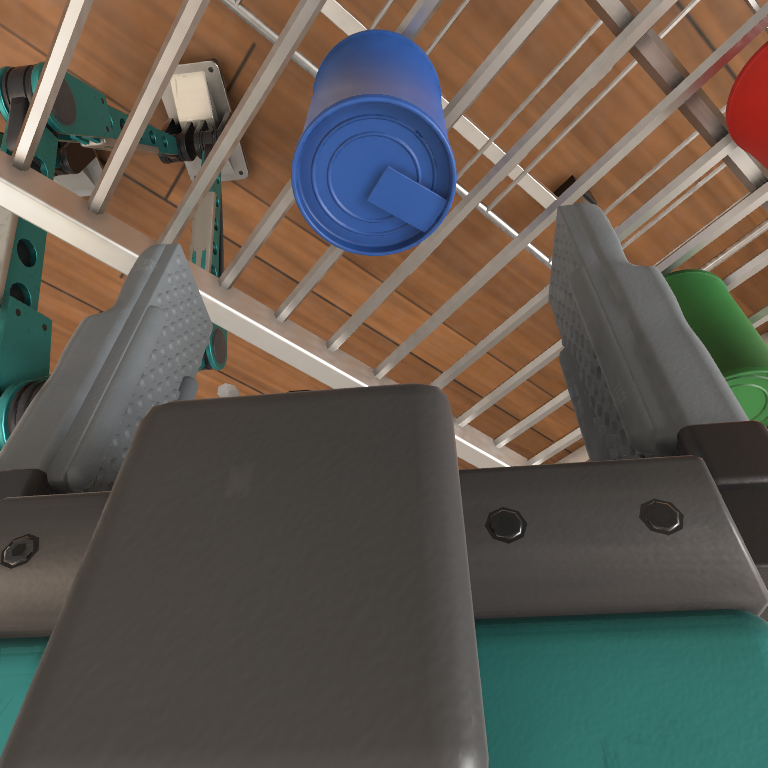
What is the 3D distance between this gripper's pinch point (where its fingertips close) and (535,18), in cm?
14.4

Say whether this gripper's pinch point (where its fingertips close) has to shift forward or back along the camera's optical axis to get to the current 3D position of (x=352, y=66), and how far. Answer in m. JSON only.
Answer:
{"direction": "forward", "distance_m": 0.043}

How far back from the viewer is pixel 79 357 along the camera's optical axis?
11.8 cm

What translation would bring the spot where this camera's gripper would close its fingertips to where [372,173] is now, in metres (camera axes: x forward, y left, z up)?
(0.035, 0.000, 0.039)

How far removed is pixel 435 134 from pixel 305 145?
4.1cm

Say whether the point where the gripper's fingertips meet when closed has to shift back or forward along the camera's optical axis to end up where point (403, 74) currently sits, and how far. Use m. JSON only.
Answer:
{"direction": "forward", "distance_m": 0.039}

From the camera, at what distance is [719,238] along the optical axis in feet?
4.060

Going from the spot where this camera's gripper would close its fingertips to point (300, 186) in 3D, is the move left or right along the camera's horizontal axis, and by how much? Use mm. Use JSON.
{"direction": "left", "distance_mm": 24}

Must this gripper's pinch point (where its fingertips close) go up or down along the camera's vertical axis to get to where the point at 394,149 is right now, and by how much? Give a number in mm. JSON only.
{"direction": "up", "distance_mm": 44}

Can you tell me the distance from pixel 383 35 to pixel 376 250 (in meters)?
0.087

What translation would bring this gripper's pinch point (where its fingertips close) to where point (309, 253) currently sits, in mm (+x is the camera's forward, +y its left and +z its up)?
(1113, 158, 254)

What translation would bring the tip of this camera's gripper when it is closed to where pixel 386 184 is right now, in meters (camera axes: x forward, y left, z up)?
(0.035, -0.004, 0.035)

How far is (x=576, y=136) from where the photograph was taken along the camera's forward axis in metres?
1.091

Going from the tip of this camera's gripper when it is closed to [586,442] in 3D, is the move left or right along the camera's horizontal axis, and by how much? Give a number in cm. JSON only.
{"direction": "right", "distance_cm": 4.5}

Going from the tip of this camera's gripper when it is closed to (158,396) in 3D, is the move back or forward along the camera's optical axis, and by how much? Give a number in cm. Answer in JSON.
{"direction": "back", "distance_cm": 2.4}

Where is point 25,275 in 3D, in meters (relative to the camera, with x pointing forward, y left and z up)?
(0.591, 0.364, 0.110)

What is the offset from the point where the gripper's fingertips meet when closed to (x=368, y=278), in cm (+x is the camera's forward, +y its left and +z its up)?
(115.7, 3.1, 20.7)

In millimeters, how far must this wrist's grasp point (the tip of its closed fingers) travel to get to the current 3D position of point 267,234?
151

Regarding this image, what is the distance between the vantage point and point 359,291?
4.385ft

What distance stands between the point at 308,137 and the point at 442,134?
0.137 ft
